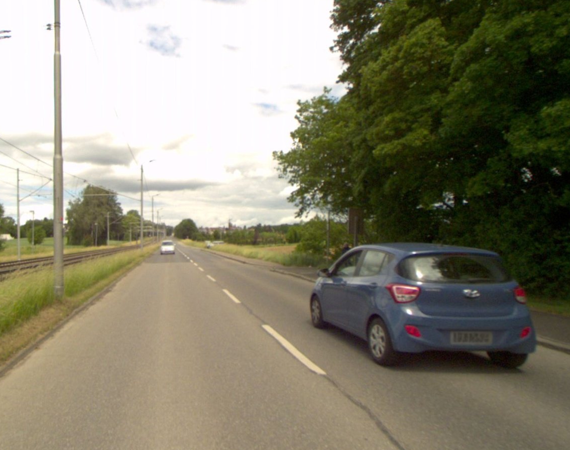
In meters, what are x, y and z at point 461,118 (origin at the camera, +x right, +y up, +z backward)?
(3.58, 2.29, -11.37)

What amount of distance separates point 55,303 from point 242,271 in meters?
15.4

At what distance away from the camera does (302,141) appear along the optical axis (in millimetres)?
25971

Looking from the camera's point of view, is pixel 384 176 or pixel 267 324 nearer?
pixel 267 324

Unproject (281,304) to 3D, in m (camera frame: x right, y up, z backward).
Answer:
(-0.22, -2.06, -12.18)

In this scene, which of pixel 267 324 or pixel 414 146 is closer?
pixel 267 324

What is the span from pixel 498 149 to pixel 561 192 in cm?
235

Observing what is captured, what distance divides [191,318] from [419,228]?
15.8m

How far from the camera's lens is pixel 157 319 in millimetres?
9284

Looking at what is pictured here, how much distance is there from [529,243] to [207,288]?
351 inches

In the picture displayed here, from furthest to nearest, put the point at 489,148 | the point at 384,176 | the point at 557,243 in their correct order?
the point at 384,176 → the point at 557,243 → the point at 489,148

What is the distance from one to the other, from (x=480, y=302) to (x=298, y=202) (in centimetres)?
2063

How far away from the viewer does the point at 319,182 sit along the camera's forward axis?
22.0 metres

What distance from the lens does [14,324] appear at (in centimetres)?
682

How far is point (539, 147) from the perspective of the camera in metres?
10.9

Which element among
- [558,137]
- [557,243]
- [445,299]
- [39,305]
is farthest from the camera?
[557,243]

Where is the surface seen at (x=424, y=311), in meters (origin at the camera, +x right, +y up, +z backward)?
(1.28, -0.87, -5.01)

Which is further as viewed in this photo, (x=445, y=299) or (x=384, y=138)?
(x=384, y=138)

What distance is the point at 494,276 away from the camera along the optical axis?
178 inches

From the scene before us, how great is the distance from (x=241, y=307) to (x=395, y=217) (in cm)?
1199

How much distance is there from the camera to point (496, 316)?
4348 mm

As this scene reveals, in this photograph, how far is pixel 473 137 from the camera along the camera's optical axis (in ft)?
40.5

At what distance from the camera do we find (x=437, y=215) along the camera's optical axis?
21.5m
